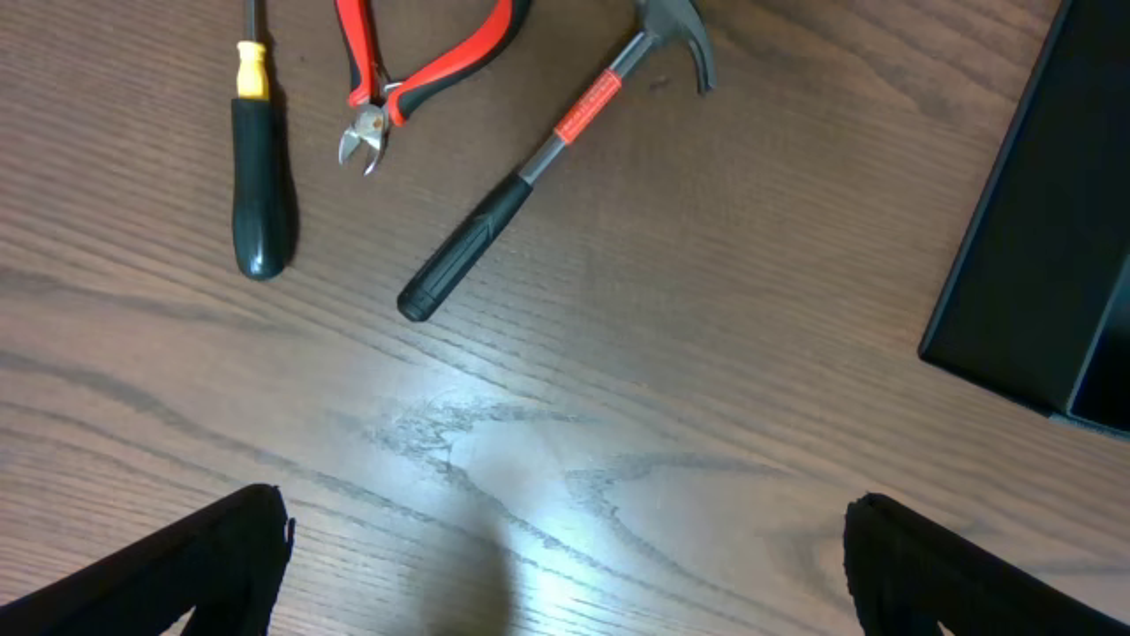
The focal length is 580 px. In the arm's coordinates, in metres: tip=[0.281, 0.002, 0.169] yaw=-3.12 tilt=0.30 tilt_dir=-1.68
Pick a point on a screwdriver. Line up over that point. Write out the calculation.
Screwdriver: pixel (260, 219)
Where the gripper would land: (551, 328)
Offset right in the picture ≈ -0.125 m
Offset up in the picture ≈ 0.050 m
Picture right, in the arm's axes = (cos(yaw), sin(yaw)) = (cos(-3.12), sin(-3.12)) = (-1.000, -0.022)
Picture up, in the arm's axes = (-sin(yaw), cos(yaw)) = (0.022, -1.000)
Move = offset right × picture right + offset up × picture up = -0.125 × (-1.000, -0.022) + 0.050 × (0.022, -1.000) = (0.126, -0.047) m
Target = tip + move = (0.281, 0.002) + (0.126, -0.047) = (0.407, -0.045) m
Distance to move = √(0.126² + (-0.047)²) = 0.134 m
Lined up already (within 0.02 m)? 0.134 ≥ 0.02, so no
